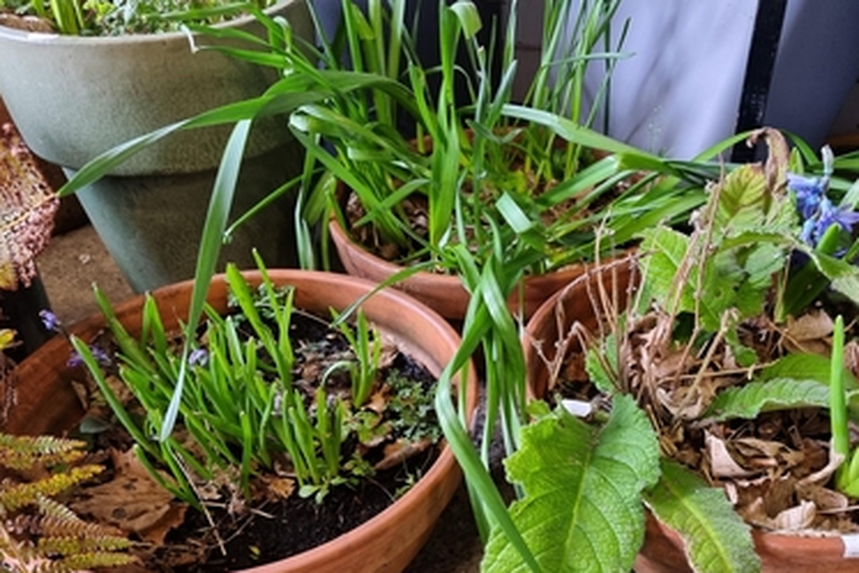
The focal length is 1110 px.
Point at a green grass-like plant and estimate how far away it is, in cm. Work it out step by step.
Position in the image: (242, 394)
Endpoints: (90, 371), (431, 422)
Apparent size = √((431 - 90)² + (422 - 371)²) = 345 px
Physical size ≈ 24.8 cm
Distance from the camera = focal length × physical size / apparent size = 1110 × 24.8 / 345 = 79.8 cm
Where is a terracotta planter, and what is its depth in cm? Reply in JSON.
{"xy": [777, 551], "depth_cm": 69.3}
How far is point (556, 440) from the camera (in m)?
0.692
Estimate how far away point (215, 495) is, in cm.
80.8
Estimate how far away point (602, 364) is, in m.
0.764
